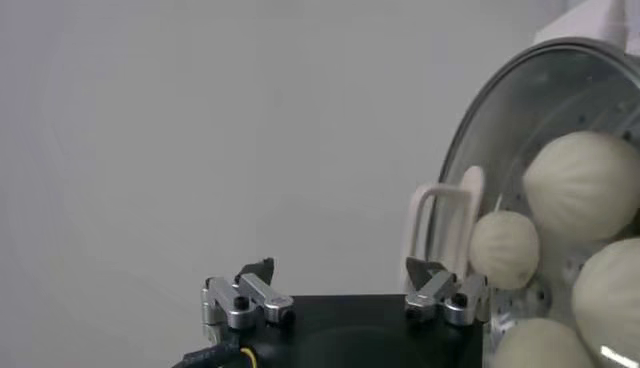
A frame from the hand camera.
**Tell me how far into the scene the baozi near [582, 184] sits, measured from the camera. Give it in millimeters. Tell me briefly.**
The range from the camera to the baozi near [582, 184] is 213 millimeters.

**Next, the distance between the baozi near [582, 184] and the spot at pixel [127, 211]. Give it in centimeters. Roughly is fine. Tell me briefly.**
The distance of the baozi near [582, 184] from the spot at pixel [127, 211] is about 64 centimeters.

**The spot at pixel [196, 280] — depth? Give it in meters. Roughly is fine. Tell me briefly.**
From the lens, the spot at pixel [196, 280] is about 0.58 meters away.

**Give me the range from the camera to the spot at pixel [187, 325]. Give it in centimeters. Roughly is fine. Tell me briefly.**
The camera sees the spot at pixel [187, 325] at a depth of 58 centimeters.

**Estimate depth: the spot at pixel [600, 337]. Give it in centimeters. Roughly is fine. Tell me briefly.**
The estimated depth of the spot at pixel [600, 337] from the camera is 18 centimeters.

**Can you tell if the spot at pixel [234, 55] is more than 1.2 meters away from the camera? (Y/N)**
N

